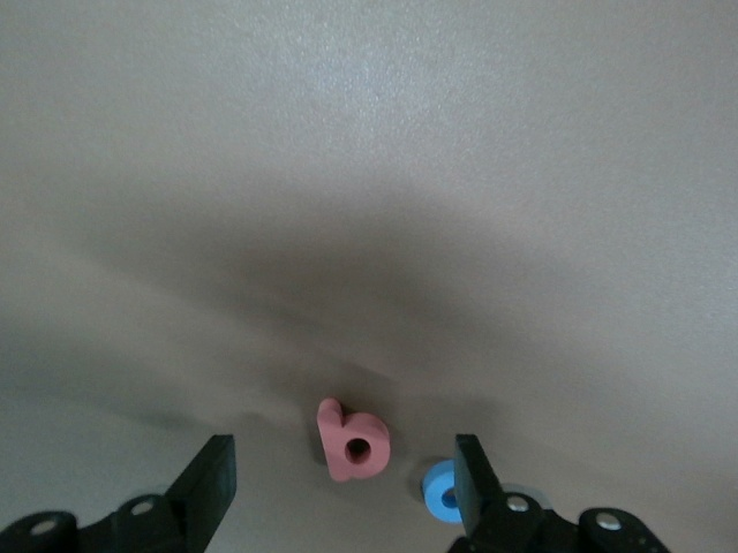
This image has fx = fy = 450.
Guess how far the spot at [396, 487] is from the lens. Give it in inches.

7.2

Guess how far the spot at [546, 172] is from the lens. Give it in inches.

6.0

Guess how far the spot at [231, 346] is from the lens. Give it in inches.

6.5

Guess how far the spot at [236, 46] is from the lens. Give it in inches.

5.5

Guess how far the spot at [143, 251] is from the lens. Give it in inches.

6.1

